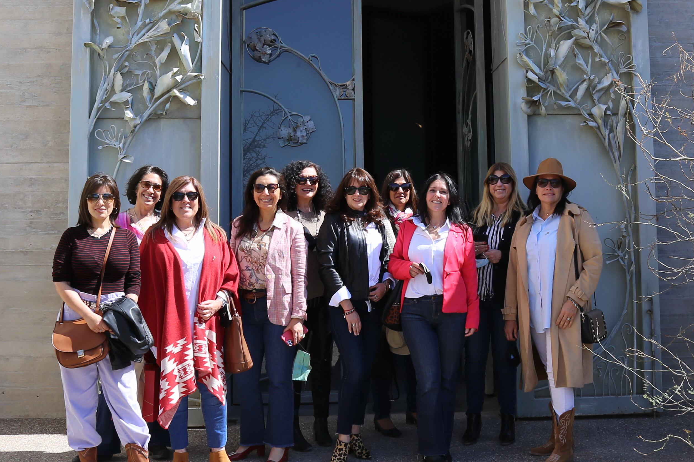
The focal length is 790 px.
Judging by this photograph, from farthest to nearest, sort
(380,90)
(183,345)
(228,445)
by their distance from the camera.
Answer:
(380,90) → (228,445) → (183,345)

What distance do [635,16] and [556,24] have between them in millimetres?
622

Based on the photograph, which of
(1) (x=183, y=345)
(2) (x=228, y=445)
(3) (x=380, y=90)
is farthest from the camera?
(3) (x=380, y=90)

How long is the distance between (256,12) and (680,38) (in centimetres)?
369

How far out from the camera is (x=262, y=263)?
196 inches

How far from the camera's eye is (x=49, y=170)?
6.46 metres

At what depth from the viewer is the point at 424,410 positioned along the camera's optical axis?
491 cm

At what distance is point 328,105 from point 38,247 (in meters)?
2.68

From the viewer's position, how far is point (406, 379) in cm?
596

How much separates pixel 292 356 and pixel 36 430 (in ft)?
7.87

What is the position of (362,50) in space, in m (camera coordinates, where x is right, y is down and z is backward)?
(0.19, -2.20, -9.49)

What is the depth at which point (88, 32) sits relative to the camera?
5.93 metres

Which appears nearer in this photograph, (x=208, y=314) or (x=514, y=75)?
(x=208, y=314)

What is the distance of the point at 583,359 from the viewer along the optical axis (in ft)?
16.4

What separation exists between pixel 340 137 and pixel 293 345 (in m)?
2.43

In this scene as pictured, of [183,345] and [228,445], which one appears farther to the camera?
[228,445]

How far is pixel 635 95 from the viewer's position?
6.19 meters

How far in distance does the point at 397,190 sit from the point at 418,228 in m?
0.44

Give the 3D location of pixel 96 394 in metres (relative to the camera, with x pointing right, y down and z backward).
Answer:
(-1.41, 0.91, -4.50)

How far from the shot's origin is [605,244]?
20.3ft

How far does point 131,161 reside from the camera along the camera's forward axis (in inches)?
237

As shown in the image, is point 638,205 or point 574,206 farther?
point 638,205

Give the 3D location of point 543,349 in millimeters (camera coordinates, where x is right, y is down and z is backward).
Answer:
(1269, 764, -5124)
